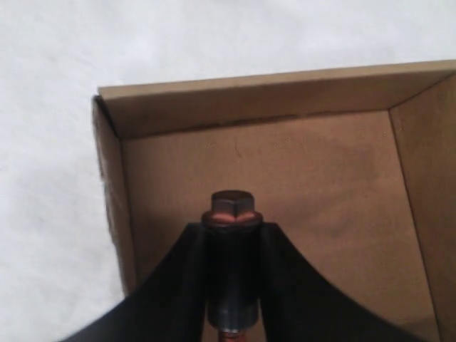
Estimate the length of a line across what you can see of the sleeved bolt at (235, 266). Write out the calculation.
True size ≈ 1.5 cm
Opposite edges: (209, 266), (258, 266)
Size in pixels = 258 - 209 = 49 px
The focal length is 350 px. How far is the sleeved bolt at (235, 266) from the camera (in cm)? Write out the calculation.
Distance from the camera = focal length * true size / size in pixels = 350 * 1.5 / 49 = 10.7 cm
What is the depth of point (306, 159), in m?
0.18
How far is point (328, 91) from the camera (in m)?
0.15
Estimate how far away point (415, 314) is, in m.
0.18
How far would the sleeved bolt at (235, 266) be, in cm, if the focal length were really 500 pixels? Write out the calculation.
Distance from the camera = focal length * true size / size in pixels = 500 * 1.5 / 49 = 15.3 cm
